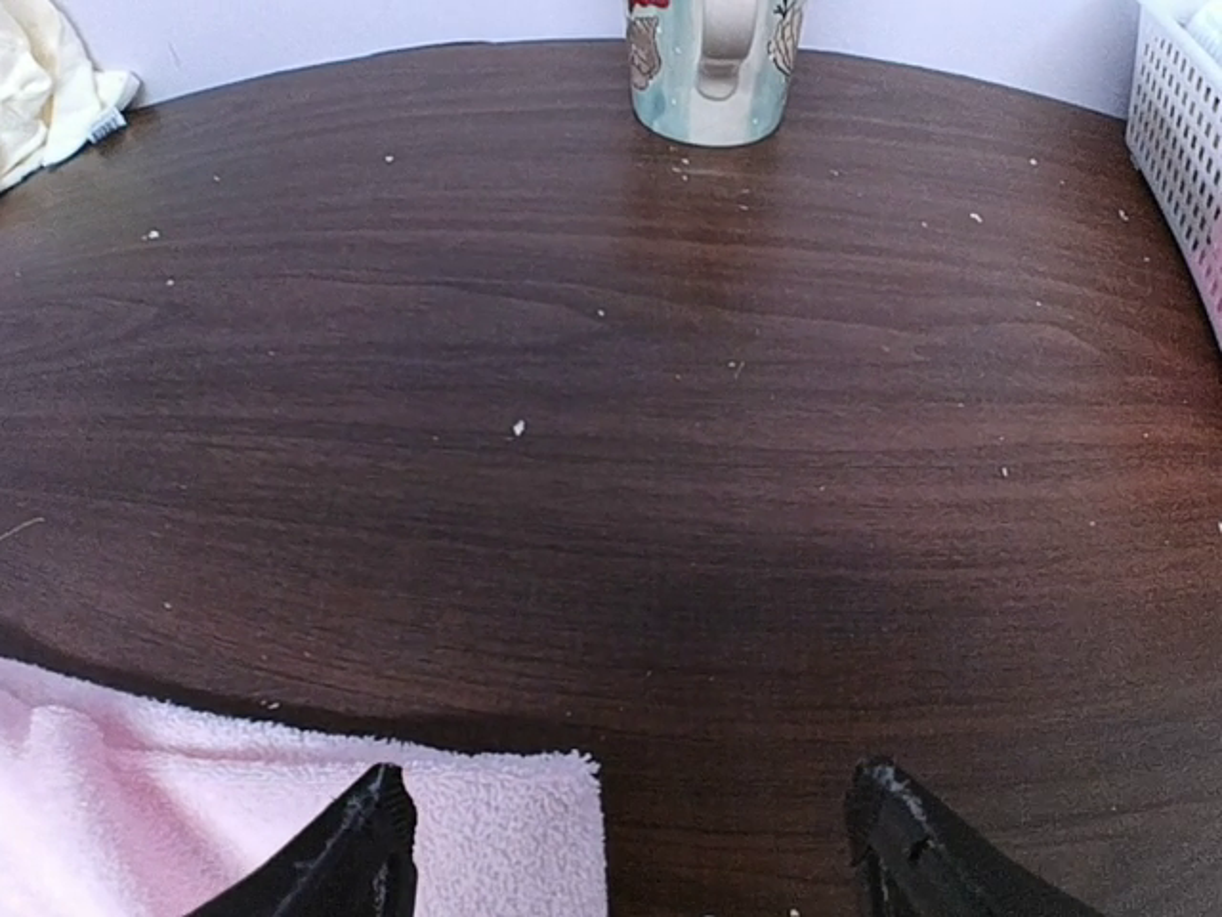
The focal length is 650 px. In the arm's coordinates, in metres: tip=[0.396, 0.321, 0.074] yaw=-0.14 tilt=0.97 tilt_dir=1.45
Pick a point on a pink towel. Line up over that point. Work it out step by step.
Pink towel: at (142, 803)
Where the gripper would land: (640, 805)
Gap right in the picture ≈ -0.134 m
Gap up in the picture ≈ -0.016 m
Picture right, in the arm's axes = (cos(yaw), sin(yaw)) = (cos(-0.14), sin(-0.14)) = (0.990, -0.140)
Picture up, in the arm's axes = (-sin(yaw), cos(yaw)) = (0.140, 0.990)
Move = gap right × picture right + gap up × picture up = -0.134 × (0.990, -0.140) + (-0.016) × (0.140, 0.990) = (-0.135, 0.003) m
Target = tip + move = (0.396, 0.321) + (-0.135, 0.003) = (0.261, 0.324) m
Length of the move = √((-0.135)² + 0.003²) = 0.135 m
Lined up before moving (within 0.02 m)? 0.135 ≥ 0.02, so no
